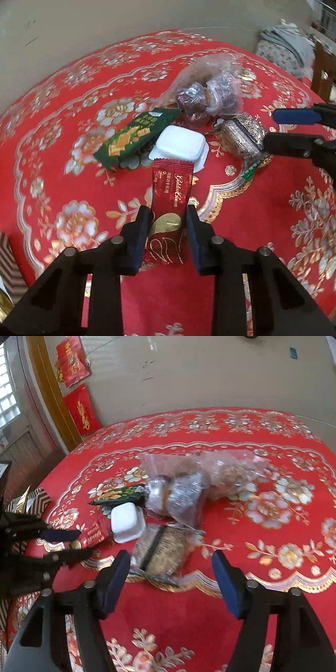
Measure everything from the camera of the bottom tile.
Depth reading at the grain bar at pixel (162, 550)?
It's 5.4 in away.
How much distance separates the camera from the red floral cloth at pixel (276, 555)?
Estimated at 5.0 in.
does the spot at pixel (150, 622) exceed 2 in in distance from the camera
Yes.
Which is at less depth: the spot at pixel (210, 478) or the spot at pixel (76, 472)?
It looks like the spot at pixel (210, 478) is nearer.
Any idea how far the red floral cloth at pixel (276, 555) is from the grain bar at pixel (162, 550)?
Estimated: 4.5 in.
